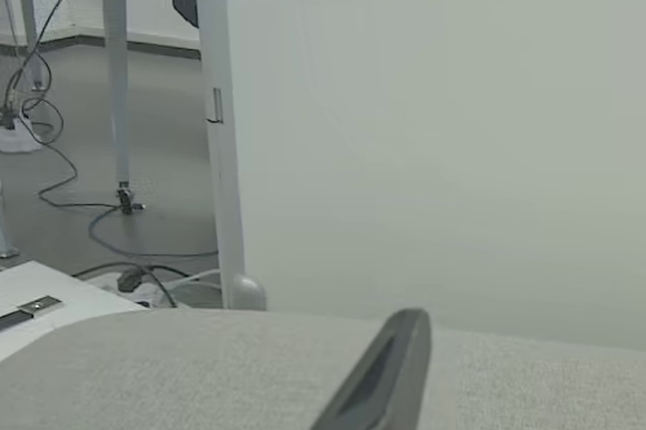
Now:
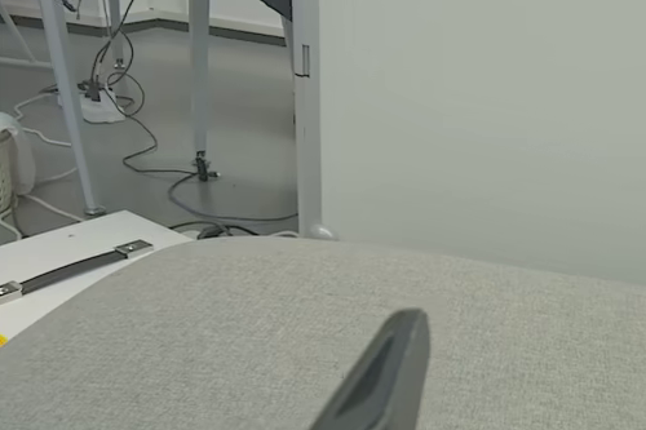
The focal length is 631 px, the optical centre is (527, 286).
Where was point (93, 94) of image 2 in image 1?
[7, 122]
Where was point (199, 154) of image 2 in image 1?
[122, 185]
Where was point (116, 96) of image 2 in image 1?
[33, 122]
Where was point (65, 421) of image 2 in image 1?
out of view
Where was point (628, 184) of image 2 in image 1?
[567, 227]
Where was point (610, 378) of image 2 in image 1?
out of view
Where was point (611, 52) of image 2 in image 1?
[544, 95]
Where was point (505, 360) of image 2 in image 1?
out of view
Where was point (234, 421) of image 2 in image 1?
out of view
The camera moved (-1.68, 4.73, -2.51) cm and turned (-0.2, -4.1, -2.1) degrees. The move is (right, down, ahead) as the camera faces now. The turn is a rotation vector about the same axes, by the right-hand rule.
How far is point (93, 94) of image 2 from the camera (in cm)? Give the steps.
Same point in image 1: (7, 122)
Lens distortion: too large to triangulate
Depth ≈ 156.5 cm
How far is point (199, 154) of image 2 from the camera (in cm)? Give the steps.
Same point in image 1: (122, 185)
Lens distortion: small
Corrected for the turn = (122, 185) rotated by (0.2, 4.1, 2.1) degrees = (187, 174)
Parallax in y = 174 − 154 = 20 px
Pixels from centre = 174 − 286 = -112 px
Depth = (focal length × move down − pixels from centre × move ahead) ÷ parallax = (631 × 4.73 − (-112) × (-2.51)) ÷ 20 = (2984.63 − 281.12) ÷ 20 = 2703.51 ÷ 20 = 135.2 cm
